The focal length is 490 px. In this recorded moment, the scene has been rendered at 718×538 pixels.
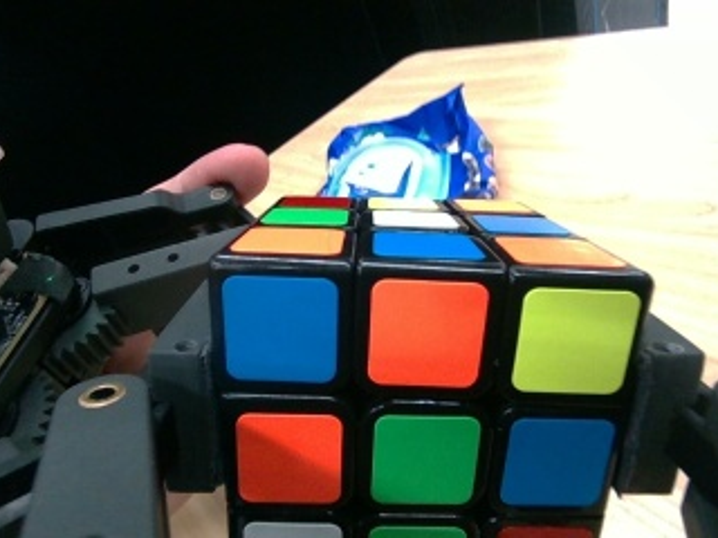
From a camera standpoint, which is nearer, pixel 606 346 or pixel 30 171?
pixel 606 346

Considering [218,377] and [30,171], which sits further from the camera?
[30,171]

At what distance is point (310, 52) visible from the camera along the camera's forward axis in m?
1.18

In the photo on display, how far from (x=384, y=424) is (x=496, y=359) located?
0.73 inches

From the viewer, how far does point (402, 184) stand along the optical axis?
320 mm

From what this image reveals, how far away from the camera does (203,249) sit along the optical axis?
4.96 inches

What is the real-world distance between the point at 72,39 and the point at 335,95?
1.996ft

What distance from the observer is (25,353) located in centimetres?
11.0

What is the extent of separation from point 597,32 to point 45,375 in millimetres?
1636

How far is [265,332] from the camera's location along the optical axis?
0.215ft

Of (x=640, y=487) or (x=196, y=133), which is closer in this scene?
(x=640, y=487)

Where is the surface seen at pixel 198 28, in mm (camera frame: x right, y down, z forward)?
(-317, -477, 959)

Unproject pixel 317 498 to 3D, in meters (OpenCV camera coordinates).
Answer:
(-0.006, 0.035, 0.074)

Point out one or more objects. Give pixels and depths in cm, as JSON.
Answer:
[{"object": "cube", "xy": [429, 359], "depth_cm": 6.7}]

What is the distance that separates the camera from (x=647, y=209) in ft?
0.85

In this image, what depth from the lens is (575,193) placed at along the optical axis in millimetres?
293

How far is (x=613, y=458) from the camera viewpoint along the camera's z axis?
0.07 m

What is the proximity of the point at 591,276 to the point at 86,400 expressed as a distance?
70 mm
